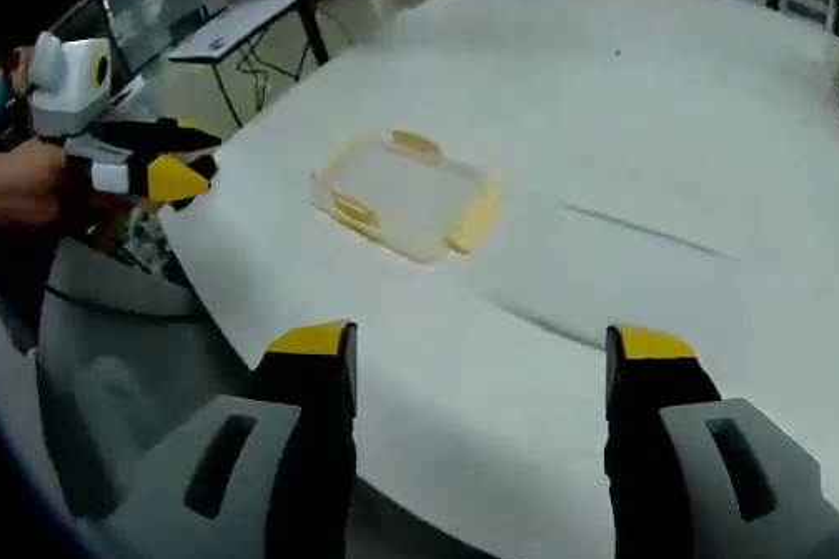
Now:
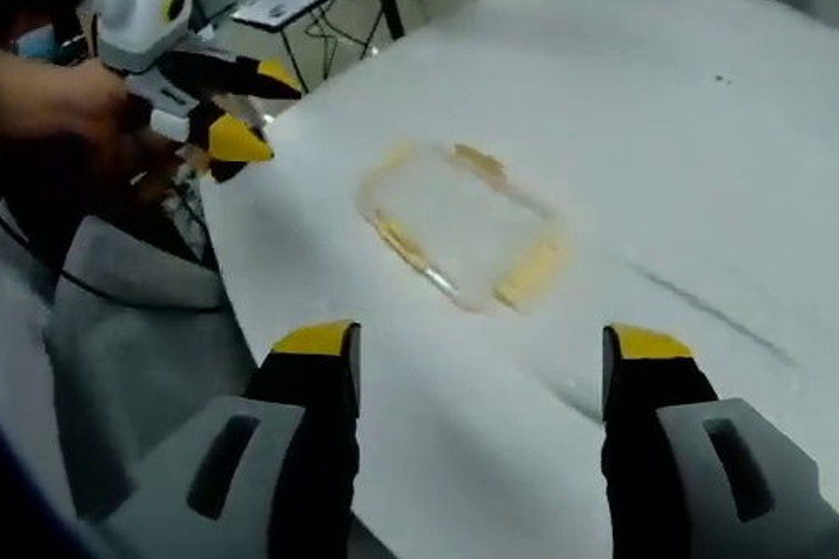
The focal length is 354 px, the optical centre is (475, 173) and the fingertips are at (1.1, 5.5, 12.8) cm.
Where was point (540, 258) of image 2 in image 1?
[481, 212]
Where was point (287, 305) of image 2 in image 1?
[260, 295]
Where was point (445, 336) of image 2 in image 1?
[409, 288]
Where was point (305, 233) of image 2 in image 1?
[267, 232]
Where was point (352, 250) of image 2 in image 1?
[312, 236]
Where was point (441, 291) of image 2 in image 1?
[399, 253]
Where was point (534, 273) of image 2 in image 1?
[478, 224]
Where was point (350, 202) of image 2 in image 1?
[305, 197]
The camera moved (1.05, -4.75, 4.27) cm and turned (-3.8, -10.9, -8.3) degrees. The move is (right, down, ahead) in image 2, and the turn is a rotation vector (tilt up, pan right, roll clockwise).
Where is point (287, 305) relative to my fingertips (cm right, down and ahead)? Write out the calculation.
In image 1: (260, 295)
Lens distortion: too large to triangulate
Depth ≈ 26.2 cm
Right of the camera ≈ -16.4 cm
Down from the camera ≈ 11.5 cm
Offset = (right, down, depth) - fingertips = (-16.4, 11.5, 26.2) - (1.1, 5.5, 12.8) = (-17.5, 6.0, 13.4) cm
Between the fingers? no
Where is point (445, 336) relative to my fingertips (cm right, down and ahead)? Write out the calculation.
In image 1: (409, 288)
Lens distortion: too large to triangulate
Depth ≈ 22.9 cm
Right of the camera ≈ -2.1 cm
Down from the camera ≈ 11.5 cm
Offset = (right, down, depth) - fingertips = (-2.1, 11.5, 22.9) - (1.1, 5.5, 12.8) = (-3.2, 6.0, 10.1) cm
Between the fingers? no
